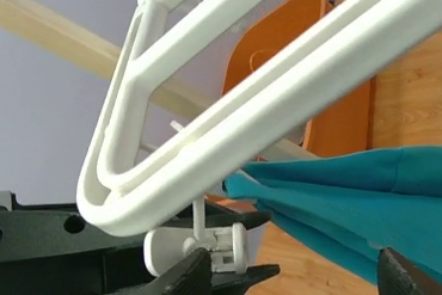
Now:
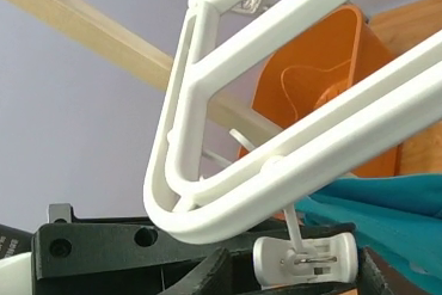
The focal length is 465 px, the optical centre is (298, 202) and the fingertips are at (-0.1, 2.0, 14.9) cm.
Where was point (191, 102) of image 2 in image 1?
[129, 97]
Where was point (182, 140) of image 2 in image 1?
[115, 135]
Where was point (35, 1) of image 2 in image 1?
out of view
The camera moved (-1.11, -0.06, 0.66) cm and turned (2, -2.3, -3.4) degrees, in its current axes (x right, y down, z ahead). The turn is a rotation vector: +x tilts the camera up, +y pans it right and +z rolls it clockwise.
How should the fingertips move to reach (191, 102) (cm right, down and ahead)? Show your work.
In image 1: (129, 97)
Lens distortion: too large to triangulate
Depth: about 18.6 cm
Right of the camera = (x - centre x) * depth / focal length = (191 - 298) * 18.6 / 465 = -4.3 cm
Down from the camera = (y - centre y) * depth / focal length = (102 - 202) * 18.6 / 465 = -4.0 cm
From the fingertips = (right, down, depth) - fingertips = (-4.3, -4.0, 18.6) - (-0.1, 2.0, 14.9) = (-4.2, -6.0, 3.7) cm
Would closing now pinch that exact spot? no
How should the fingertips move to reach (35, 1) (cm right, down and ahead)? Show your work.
In image 1: out of view, so can't triangulate
Depth: about 19.7 cm
Right of the camera: about -11.3 cm
Down from the camera: about -8.6 cm
From the fingertips = (right, down, depth) - fingertips = (-11.3, -8.6, 19.7) - (-0.1, 2.0, 14.9) = (-11.2, -10.6, 4.8) cm
Would closing now pinch that exact spot? no
